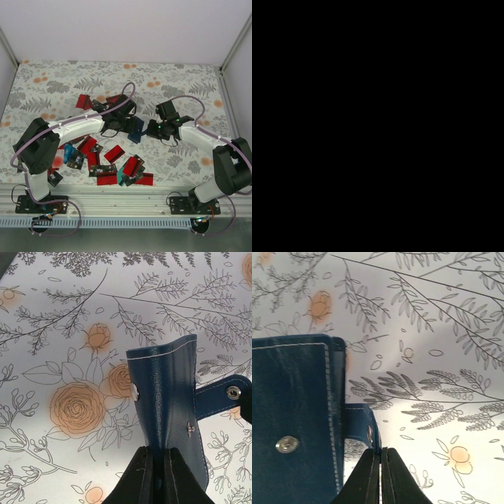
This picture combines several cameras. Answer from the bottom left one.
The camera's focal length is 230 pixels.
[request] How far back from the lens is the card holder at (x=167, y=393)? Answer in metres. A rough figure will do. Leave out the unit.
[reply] 0.09
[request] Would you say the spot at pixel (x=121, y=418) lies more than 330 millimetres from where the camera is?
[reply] no
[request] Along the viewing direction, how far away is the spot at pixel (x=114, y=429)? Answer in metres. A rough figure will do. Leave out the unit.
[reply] 0.18
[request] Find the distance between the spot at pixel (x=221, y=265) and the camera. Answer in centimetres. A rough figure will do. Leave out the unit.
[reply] 20
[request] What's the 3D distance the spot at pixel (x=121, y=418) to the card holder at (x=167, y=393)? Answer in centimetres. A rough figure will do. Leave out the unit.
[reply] 10
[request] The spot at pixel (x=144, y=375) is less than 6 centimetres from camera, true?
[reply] no
